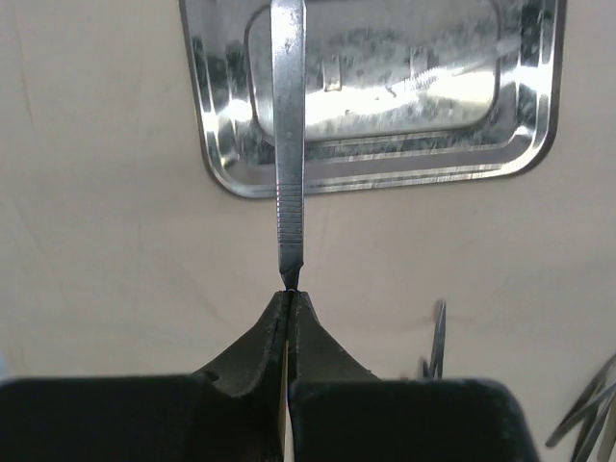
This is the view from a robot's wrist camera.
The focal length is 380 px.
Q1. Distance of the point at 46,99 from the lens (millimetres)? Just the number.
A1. 254

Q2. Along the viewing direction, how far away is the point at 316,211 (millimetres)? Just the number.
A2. 277

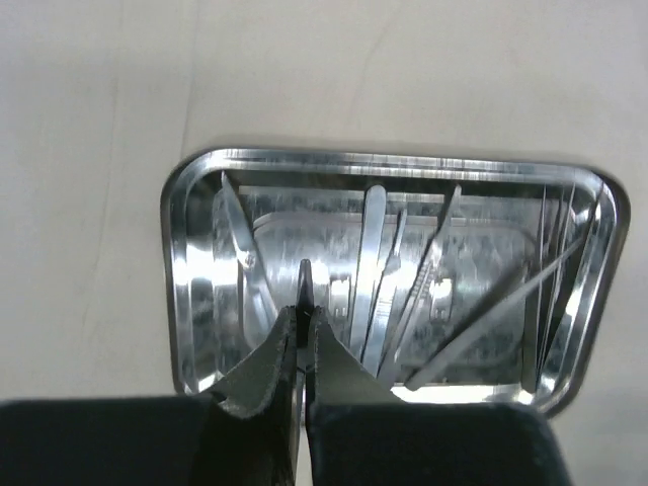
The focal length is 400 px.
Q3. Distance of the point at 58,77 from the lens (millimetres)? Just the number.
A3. 184

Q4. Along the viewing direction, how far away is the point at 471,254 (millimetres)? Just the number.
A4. 222

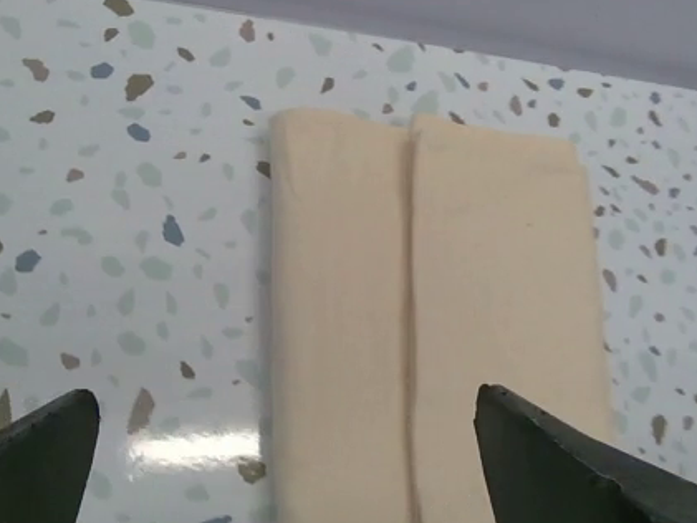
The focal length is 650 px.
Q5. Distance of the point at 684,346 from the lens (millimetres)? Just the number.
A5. 538

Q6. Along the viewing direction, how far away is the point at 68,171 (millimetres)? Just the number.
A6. 390

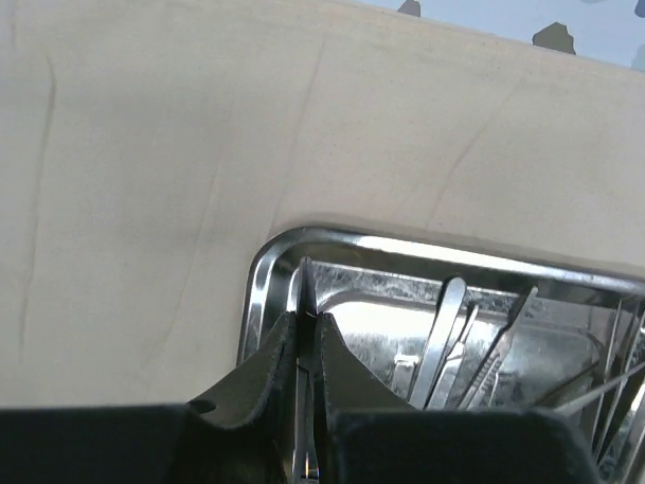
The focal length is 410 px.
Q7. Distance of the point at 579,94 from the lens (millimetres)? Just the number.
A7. 201

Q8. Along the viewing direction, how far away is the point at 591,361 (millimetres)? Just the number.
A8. 231

